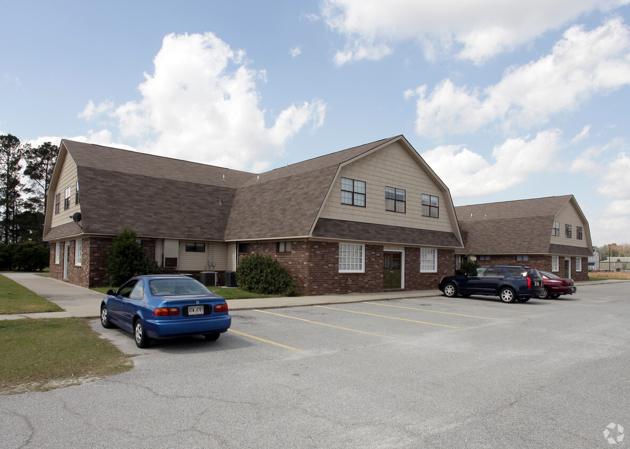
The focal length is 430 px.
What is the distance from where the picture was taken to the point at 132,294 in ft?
30.6

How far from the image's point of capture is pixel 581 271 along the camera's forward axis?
42.2m

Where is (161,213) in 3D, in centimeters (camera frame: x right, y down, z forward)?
(-836, -62, 2330)

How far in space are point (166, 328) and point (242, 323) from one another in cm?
372

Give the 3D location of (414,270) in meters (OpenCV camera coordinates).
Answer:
(5.82, 2.68, 24.83)

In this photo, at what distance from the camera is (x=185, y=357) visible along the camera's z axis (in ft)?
25.5

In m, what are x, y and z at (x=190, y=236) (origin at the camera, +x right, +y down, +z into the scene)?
(-6.81, 0.65, 23.25)

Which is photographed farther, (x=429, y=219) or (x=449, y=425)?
(x=429, y=219)

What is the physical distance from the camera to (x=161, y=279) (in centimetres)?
935

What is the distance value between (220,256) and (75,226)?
7700 millimetres

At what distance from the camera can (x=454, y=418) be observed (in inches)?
194

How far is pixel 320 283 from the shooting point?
19.8m

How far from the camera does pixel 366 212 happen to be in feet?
72.2

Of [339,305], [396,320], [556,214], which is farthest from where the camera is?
[556,214]

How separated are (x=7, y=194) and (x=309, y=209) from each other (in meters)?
51.3

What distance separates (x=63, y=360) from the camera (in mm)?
7188

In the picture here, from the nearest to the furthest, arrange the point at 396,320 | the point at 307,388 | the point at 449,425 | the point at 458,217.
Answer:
1. the point at 449,425
2. the point at 307,388
3. the point at 396,320
4. the point at 458,217

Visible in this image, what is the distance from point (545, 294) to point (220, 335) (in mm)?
18600

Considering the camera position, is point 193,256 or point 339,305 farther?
point 193,256

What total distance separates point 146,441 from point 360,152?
63.5 feet

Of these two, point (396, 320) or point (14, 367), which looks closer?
point (14, 367)

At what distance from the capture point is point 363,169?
22000 mm

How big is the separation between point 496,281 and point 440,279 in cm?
689
